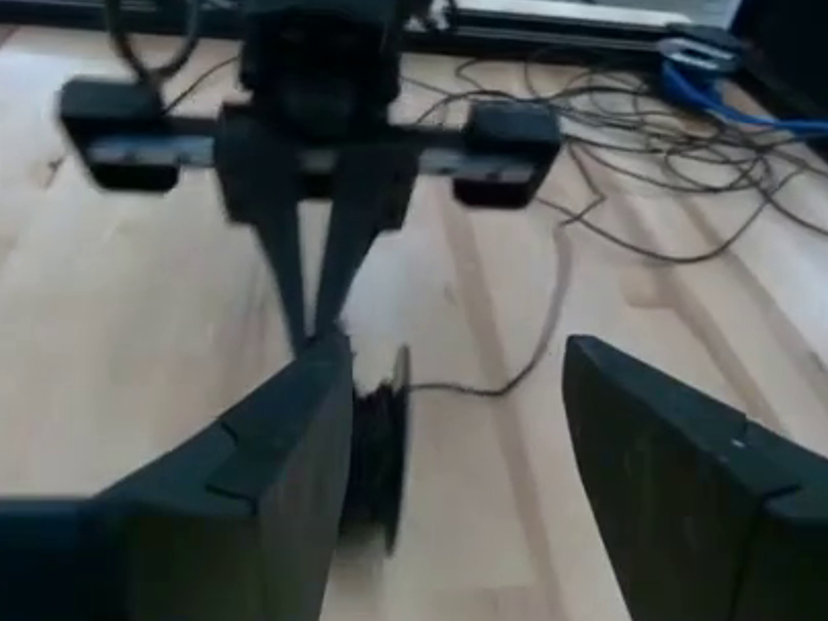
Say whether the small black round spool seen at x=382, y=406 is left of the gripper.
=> yes
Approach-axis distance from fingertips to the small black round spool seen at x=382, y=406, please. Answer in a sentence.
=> The approach depth from the fingertips to the small black round spool seen at x=382, y=406 is about 9.1 centimeters.
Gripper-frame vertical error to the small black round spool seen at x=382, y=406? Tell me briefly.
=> It's 6.6 centimeters down.
